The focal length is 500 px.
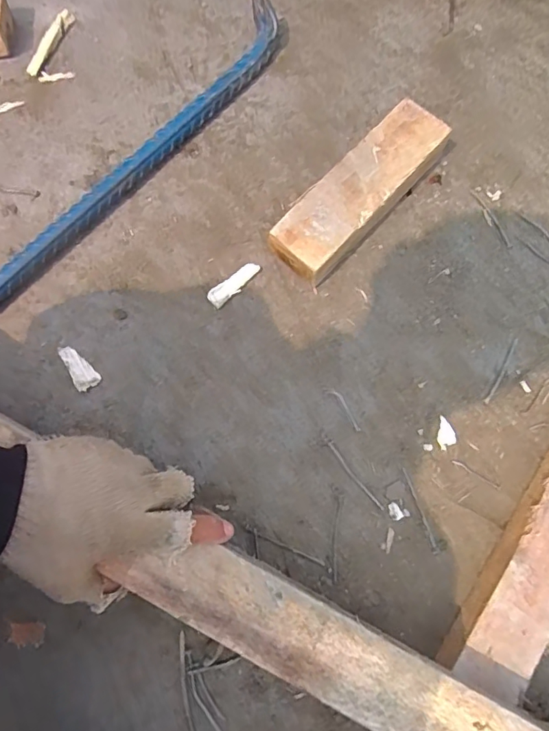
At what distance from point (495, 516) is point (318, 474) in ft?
0.544

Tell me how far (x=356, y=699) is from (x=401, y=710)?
32 millimetres

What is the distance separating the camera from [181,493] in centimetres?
38.8

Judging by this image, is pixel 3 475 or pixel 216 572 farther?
pixel 216 572

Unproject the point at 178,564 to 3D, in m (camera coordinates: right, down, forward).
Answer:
(-0.070, 0.145, 0.366)

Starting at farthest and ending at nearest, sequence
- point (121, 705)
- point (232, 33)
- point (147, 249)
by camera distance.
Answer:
1. point (232, 33)
2. point (147, 249)
3. point (121, 705)

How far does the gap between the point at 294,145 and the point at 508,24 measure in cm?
30.6

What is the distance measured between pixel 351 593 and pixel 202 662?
14.2 centimetres

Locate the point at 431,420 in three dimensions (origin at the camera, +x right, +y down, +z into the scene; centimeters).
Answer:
(15.1, 5.2, 48.2)

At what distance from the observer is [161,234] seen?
0.527 metres

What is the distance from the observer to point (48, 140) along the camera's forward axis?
552 mm

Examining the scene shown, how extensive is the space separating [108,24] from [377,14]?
0.315 m

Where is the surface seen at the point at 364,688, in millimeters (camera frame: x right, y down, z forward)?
(64, 230, 357)

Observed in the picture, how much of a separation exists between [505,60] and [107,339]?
1.804ft

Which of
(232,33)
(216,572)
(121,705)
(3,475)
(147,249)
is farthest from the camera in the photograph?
(232,33)

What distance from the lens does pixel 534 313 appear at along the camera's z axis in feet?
1.663

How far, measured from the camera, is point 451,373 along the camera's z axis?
49.1cm

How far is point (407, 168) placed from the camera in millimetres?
485

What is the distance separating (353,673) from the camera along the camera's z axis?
14.11 inches

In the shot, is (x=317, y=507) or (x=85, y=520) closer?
(x=85, y=520)

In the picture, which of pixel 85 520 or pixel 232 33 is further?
pixel 232 33

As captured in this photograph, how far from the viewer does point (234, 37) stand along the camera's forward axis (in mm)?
581

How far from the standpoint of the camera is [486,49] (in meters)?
0.583
